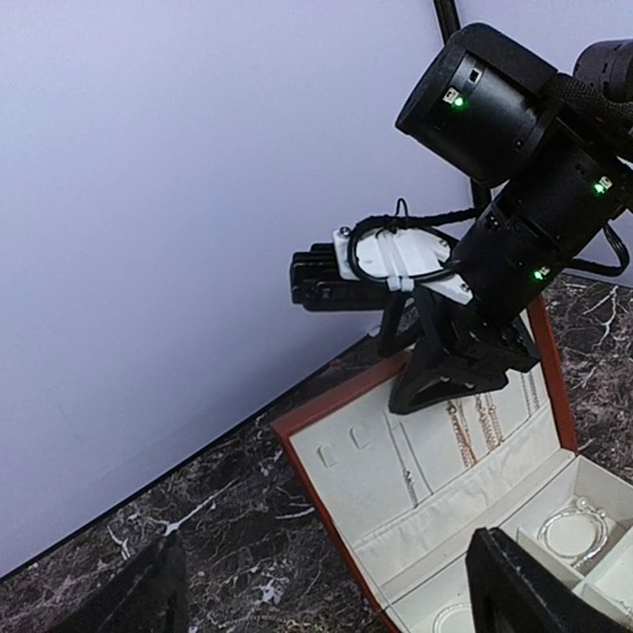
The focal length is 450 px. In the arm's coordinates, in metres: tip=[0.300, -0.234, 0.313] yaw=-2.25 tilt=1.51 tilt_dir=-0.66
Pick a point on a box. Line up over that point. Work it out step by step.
Box: pixel (401, 487)
Going straight down, the gripper lands: below the image
Gap right in the image: about 0.014 m
Gap up in the image: about 0.159 m
Image right, in the arm's axes = (cos(yaw), sin(yaw)) = (cos(-2.25), sin(-2.25)) = (-0.628, -0.778)
Image up, in the arm's axes = (-sin(yaw), cos(yaw)) = (0.778, -0.628)
Move = gap right * image right + gap up * image up = 0.014 * (-0.628, -0.778) + 0.159 * (0.778, -0.628) = (0.115, -0.111) m
Goal = tip + move = (0.300, -0.234) + (0.115, -0.111) = (0.415, -0.345) m
Distance to move = sqrt(0.115^2 + (-0.111)^2) = 0.160 m
Lined up already (within 0.02 m)? 0.160 >= 0.02, so no
